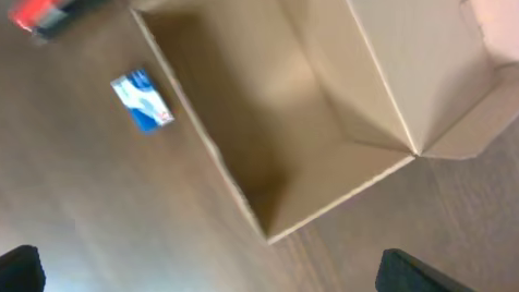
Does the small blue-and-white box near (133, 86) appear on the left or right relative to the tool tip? Easy: left.
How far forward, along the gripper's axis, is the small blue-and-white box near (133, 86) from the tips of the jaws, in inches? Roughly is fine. About 9 in, forward only.
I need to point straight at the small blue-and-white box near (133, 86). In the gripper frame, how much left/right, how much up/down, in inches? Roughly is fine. Go 3 in to the left and 1 in down.
